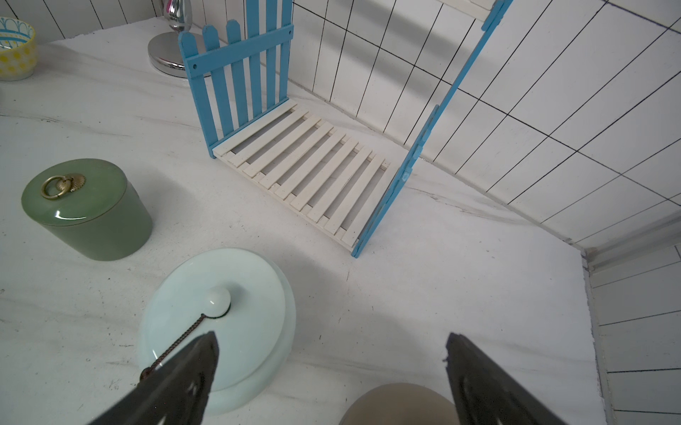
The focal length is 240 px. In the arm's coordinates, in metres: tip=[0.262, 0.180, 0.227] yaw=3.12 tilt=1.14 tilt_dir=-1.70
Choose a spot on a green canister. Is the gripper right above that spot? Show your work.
Green canister: pixel (81, 198)
Spot straight below the gripper: (289, 389)
Gap right in the picture ≈ -0.225 m
Gap up in the picture ≈ 0.133 m
Picture right, in the arm's axes = (cos(yaw), sin(yaw)) = (cos(3.12), sin(3.12)) = (-1.000, 0.022)
Picture up, in the arm's axes = (-sin(yaw), cos(yaw)) = (-0.022, -1.000)
Move = gap right × picture right + gap up × picture up = -0.225 × (-1.000, 0.022) + 0.133 × (-0.022, -1.000) = (0.222, -0.138) m
Target = tip + move = (0.262, 0.180) + (0.222, -0.138) = (0.484, 0.042) m
Distance to move = √(0.222² + (-0.138)²) = 0.261 m
Lined up (within 0.02 m)? 0.261 ≥ 0.02, so no
